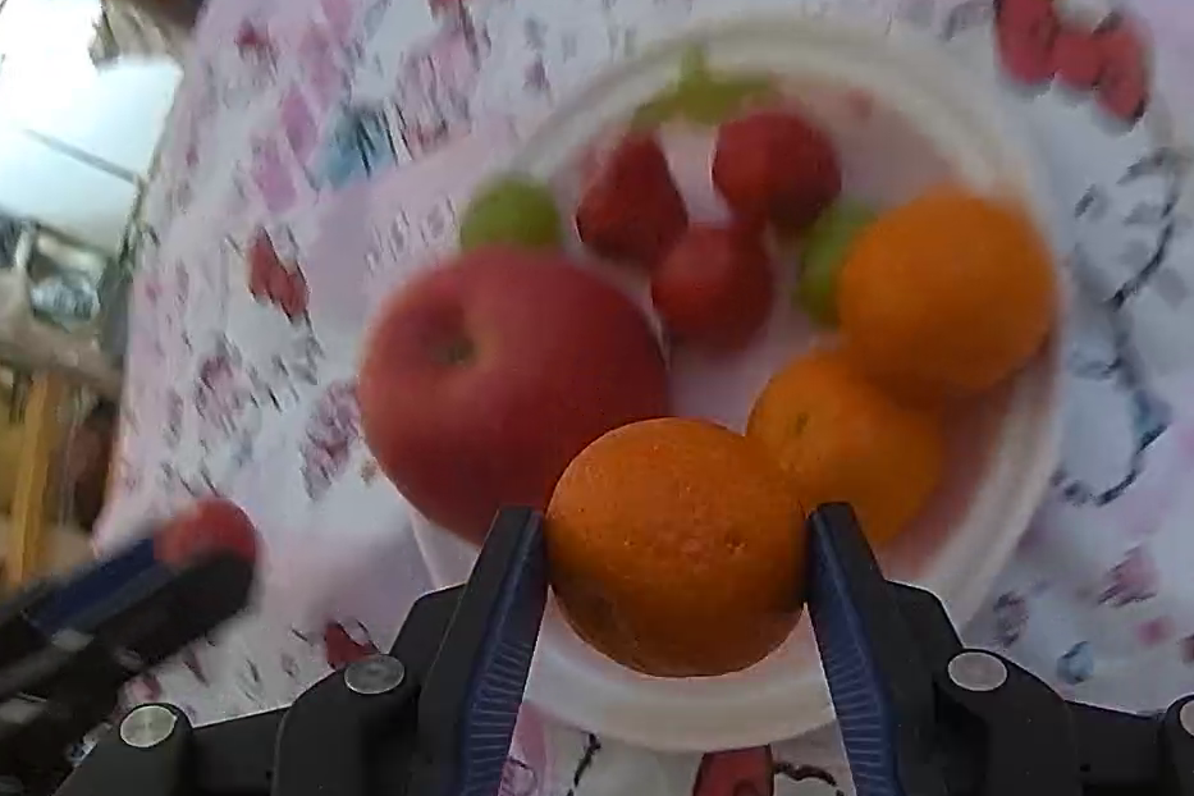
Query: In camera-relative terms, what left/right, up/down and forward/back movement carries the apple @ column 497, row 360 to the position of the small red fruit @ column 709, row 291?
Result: Right 4.9 cm, up 1.7 cm, forward 2.3 cm
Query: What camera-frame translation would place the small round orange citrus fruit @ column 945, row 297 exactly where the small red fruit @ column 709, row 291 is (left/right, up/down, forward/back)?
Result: Left 4.1 cm, up 0.4 cm, forward 6.1 cm
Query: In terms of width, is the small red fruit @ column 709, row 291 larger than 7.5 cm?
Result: No
